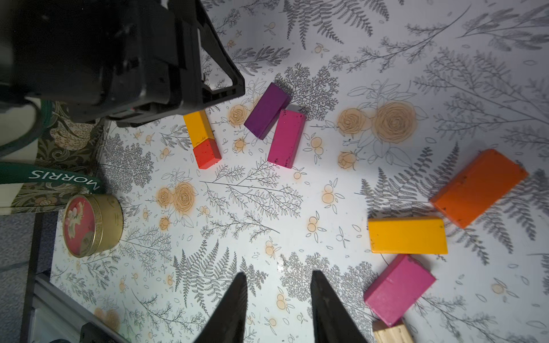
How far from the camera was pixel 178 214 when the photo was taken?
0.30 metres

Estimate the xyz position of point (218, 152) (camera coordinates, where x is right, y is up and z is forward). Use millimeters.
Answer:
(-82, 27, 272)

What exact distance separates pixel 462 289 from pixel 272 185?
203mm

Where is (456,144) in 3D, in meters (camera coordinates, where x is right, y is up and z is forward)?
(0.166, 0.025, 0.178)

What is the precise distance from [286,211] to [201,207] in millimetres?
131

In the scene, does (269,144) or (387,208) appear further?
(269,144)

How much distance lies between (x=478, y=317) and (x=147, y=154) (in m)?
0.45

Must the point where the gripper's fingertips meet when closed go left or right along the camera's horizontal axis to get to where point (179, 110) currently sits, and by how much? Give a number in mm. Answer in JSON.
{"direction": "left", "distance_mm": 59}

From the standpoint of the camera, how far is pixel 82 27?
0.292ft

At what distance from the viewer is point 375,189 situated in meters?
0.20

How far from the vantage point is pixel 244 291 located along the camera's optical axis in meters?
0.09

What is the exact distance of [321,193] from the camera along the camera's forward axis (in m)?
0.22

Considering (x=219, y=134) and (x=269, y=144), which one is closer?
(x=269, y=144)

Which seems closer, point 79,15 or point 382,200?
point 79,15

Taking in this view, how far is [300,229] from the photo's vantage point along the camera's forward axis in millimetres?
227

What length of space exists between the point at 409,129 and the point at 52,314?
731 millimetres

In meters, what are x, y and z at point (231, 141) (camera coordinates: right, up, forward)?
(-0.063, 0.041, 0.268)

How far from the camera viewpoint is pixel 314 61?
0.23m

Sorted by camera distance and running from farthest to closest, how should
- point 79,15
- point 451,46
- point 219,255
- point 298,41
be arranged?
point 219,255, point 298,41, point 451,46, point 79,15

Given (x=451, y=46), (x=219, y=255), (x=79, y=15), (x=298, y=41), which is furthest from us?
(x=219, y=255)

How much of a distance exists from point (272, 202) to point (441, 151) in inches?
7.06

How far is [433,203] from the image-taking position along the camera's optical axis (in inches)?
6.76

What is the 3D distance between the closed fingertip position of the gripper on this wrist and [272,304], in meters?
0.17

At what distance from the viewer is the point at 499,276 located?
0.537 feet

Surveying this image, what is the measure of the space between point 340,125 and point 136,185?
0.34 m

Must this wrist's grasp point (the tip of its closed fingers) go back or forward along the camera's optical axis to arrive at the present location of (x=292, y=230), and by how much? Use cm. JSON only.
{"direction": "forward", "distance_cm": 13.5}

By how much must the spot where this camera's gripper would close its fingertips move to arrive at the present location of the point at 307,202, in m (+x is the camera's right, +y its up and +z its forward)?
(0.036, 0.019, 0.130)
